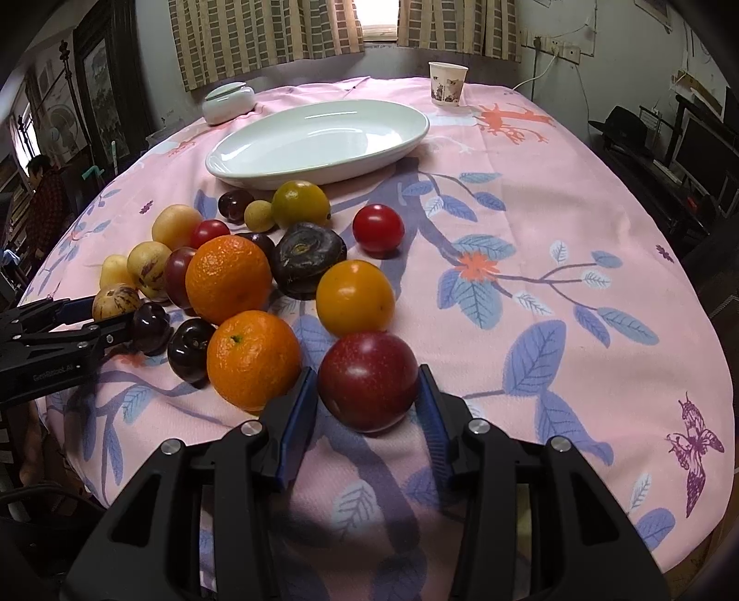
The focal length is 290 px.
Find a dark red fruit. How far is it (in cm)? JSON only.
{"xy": [368, 374], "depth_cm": 9.4}
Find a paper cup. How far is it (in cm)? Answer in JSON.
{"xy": [447, 78], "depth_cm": 36.7}
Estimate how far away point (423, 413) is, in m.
0.101
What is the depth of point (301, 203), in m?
0.178
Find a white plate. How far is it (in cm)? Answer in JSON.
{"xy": [324, 143], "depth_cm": 30.2}
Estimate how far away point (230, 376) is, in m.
0.101
